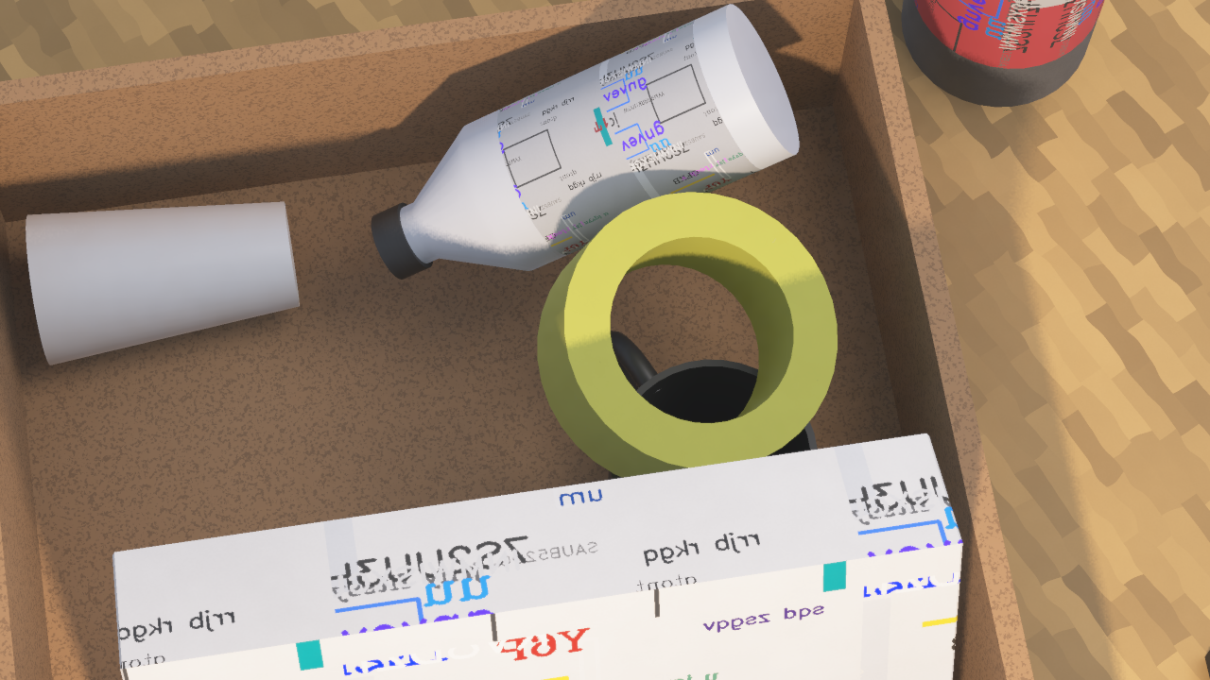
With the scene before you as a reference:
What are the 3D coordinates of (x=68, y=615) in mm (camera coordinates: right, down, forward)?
(-230, 118, 1331)

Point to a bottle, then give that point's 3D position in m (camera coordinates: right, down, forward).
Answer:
[598,150], at (-0.002, -0.077, 1.259)

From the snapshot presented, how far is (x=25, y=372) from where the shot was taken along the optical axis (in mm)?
1371

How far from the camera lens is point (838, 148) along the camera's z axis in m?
1.42

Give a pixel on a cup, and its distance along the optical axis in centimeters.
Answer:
(155, 273), 132.6 centimeters

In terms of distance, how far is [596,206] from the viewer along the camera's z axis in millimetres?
1270

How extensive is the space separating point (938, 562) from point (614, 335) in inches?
9.43

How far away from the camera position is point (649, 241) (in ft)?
4.06

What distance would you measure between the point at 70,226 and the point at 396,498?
183 mm

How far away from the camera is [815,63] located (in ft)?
4.53

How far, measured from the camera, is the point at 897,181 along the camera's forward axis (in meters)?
1.29

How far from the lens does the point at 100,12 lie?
4.723 feet

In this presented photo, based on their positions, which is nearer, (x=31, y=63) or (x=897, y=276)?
(x=897, y=276)

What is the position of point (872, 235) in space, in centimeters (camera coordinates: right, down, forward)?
(11.8, -4.6, 137.0)

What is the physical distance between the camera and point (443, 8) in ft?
4.74

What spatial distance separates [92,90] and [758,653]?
1.240 ft

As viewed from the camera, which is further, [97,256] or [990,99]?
[990,99]

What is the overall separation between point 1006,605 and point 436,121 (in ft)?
1.13

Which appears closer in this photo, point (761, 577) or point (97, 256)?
point (761, 577)
